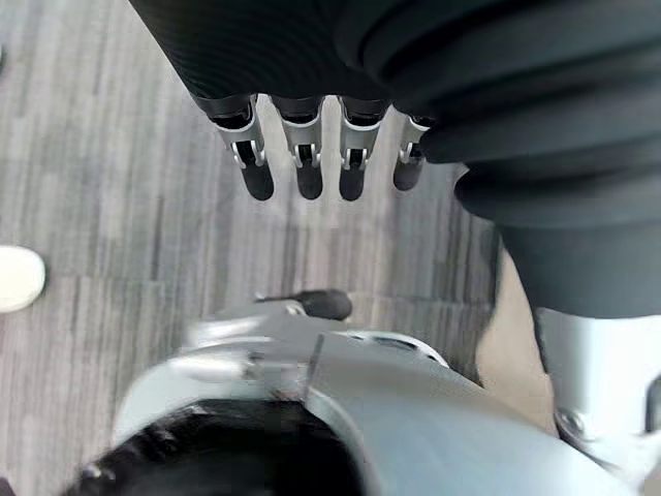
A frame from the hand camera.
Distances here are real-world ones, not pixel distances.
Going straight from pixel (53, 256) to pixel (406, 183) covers 24.9 inches.
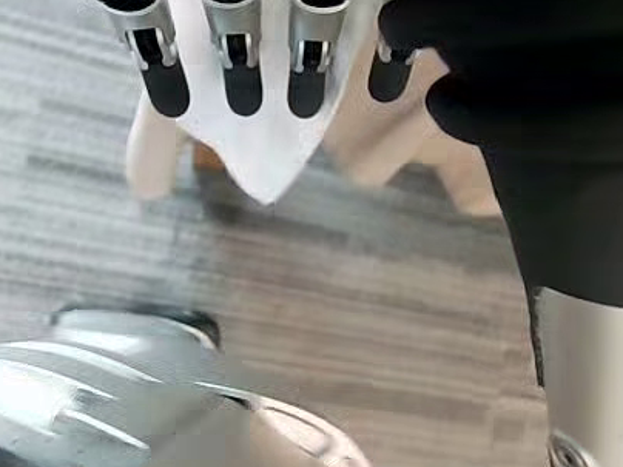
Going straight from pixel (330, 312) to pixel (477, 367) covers 8.8 inches.
